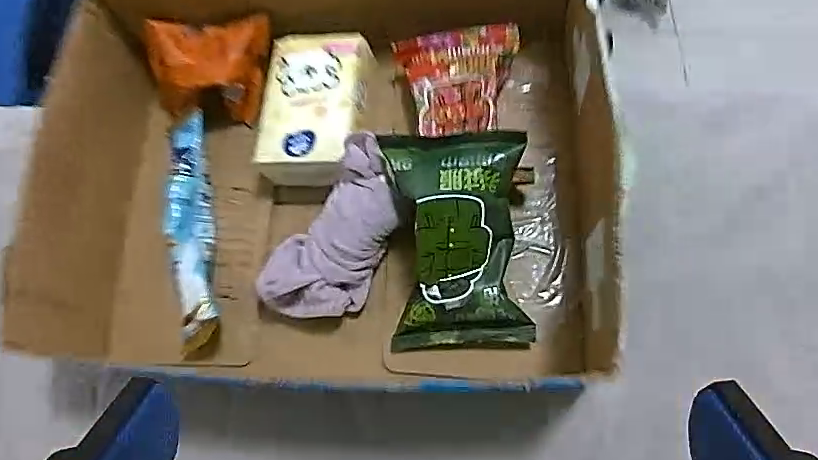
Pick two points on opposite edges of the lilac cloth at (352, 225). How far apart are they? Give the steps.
Actual size ~ 10.6 cm
Edges: (292, 318), (388, 172)
Apparent size = sqrt((388 - 292)**2 + (318 - 172)**2) = 175 px
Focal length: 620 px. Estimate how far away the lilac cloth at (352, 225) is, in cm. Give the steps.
Distance = focal length * actual size / apparent size = 620 * 10.6 / 175 = 37.6 cm
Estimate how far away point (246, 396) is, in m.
0.369
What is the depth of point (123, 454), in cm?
8.7
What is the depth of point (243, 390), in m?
0.371
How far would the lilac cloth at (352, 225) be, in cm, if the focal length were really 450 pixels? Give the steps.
Distance = focal length * actual size / apparent size = 450 * 10.6 / 175 = 27.3 cm
